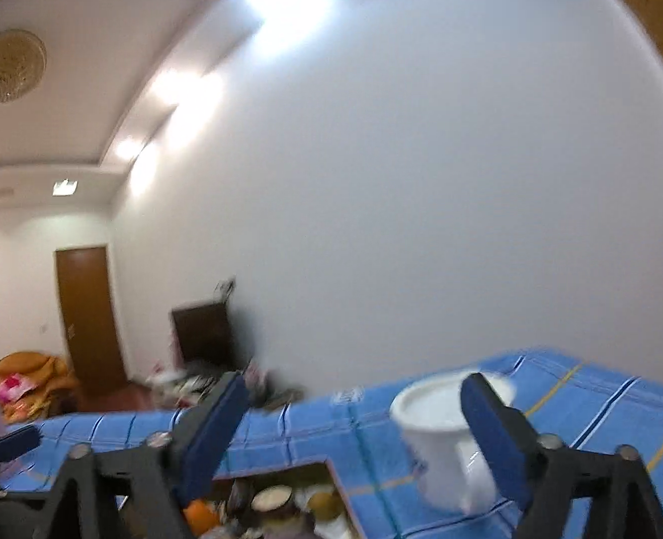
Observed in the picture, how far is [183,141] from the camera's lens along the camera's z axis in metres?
2.253

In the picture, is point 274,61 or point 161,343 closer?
point 274,61

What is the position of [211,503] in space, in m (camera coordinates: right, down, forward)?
(-0.120, 0.218, 0.215)

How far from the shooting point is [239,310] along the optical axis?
1.820m

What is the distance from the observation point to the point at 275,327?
163.6cm

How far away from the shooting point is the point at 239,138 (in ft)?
5.776

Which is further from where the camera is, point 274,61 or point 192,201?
point 192,201

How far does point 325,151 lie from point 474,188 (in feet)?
2.341

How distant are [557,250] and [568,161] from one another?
31.1cm

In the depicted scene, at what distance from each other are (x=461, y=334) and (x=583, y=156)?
79.6 cm

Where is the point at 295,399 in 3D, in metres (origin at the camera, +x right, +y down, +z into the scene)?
(-0.200, 0.681, 1.525)

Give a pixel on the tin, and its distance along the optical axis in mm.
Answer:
[348,508], 159 mm

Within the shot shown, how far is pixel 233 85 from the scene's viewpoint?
1813mm

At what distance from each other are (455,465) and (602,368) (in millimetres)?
211

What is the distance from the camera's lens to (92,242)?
11.604 feet

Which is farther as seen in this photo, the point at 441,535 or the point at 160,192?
the point at 160,192

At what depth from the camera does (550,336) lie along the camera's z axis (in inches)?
33.28

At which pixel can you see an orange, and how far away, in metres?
[199, 514], 0.168 metres

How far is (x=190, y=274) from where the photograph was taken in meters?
2.183

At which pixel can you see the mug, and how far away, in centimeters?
[443,454], 17.5 centimeters
